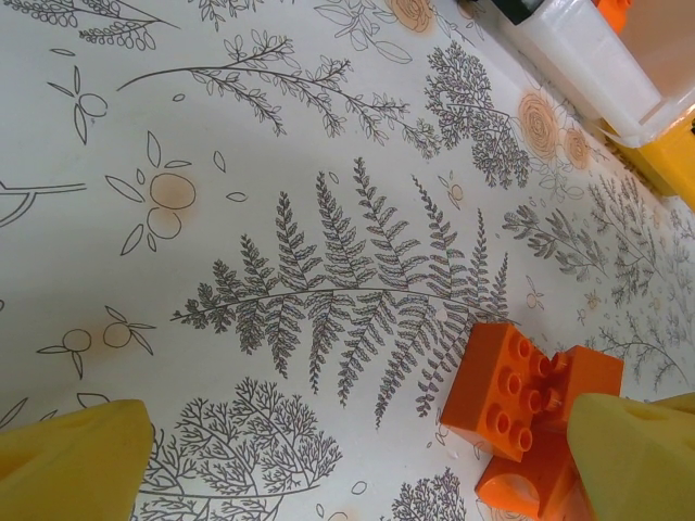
Question: how far from the orange lego @ 539,487 are the gripper tips right now
Tell me briefly.
Answer: Around 0.112 m to the orange lego @ 539,487.

Question: The gripper must shift which way to line up with the small orange plastic brick @ 493,402, left or right? Tell me briefly.
Answer: Right, as far as I can tell.

Question: how much further does the gripper need to advance to be level with the small orange plastic brick @ 493,402
Tell me briefly.
Answer: 0.056 m or so.

